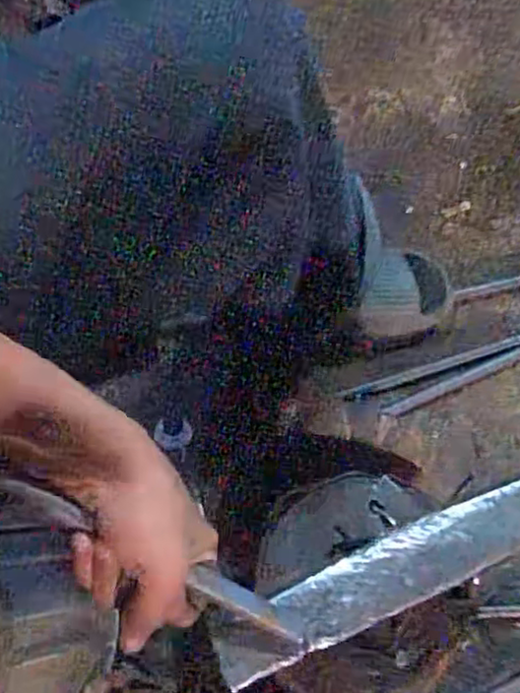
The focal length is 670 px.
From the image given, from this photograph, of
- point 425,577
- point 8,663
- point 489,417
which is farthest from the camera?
point 489,417

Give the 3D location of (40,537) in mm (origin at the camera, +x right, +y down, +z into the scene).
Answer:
(-114, 99, 336)

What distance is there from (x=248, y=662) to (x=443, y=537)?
146mm

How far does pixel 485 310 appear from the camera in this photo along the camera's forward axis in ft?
2.83

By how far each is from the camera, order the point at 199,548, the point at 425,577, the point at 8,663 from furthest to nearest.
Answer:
the point at 425,577 > the point at 199,548 > the point at 8,663

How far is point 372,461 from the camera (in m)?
0.61

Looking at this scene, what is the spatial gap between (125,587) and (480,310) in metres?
0.65

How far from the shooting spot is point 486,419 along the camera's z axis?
0.81 meters

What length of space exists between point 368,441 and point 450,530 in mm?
202

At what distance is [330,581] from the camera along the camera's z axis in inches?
15.97

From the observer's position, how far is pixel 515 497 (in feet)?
1.42

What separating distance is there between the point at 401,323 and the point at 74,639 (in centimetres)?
57.3

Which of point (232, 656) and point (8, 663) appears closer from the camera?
point (8, 663)

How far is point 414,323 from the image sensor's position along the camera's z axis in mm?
811

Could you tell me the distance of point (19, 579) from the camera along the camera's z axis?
32.7 cm

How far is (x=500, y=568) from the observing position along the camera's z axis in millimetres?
425

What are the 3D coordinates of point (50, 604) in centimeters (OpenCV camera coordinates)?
(-10.7, 13.2, 33.0)

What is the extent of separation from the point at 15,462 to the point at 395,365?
0.56 meters

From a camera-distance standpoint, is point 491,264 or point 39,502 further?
point 491,264

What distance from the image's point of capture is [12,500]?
33.2 centimetres

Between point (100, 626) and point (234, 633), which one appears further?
point (234, 633)

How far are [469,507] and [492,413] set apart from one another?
40.1 centimetres

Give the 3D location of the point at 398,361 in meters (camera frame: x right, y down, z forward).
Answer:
(0.166, 0.019, 0.808)
